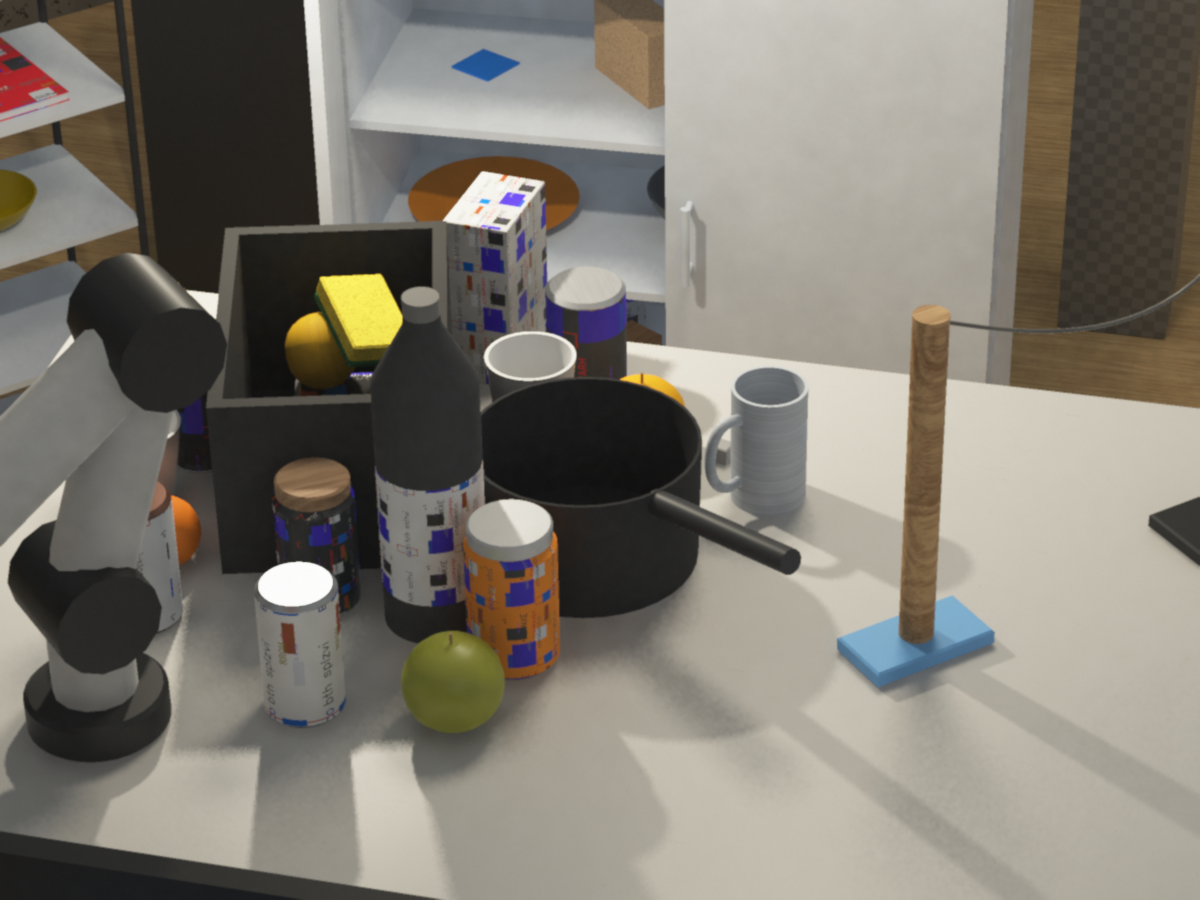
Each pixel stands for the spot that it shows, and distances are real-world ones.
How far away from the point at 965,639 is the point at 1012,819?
0.697 ft

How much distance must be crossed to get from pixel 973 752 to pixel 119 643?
26.69 inches

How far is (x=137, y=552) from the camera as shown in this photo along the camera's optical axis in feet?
8.464

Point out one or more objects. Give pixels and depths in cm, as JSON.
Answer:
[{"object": "box", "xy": [497, 263], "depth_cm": 300.4}, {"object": "mug", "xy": [764, 441], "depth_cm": 285.4}]

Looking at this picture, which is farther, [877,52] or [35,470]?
[877,52]

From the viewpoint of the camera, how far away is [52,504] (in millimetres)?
2928

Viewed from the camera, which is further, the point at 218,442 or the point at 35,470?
the point at 218,442

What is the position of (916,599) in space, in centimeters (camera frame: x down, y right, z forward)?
(12.2, 25.7, 269.0)

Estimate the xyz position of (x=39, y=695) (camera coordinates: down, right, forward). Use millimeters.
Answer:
(196, -448, 2642)

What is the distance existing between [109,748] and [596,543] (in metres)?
0.432

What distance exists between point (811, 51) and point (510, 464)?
981 millimetres

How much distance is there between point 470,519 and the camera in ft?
8.742

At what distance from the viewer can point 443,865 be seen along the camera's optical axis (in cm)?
251.6

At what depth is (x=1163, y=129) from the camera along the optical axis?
442.3 centimetres

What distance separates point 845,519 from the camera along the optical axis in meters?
2.891

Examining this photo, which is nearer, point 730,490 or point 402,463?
point 402,463

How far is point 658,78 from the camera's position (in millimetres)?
3880

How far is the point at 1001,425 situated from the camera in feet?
9.881
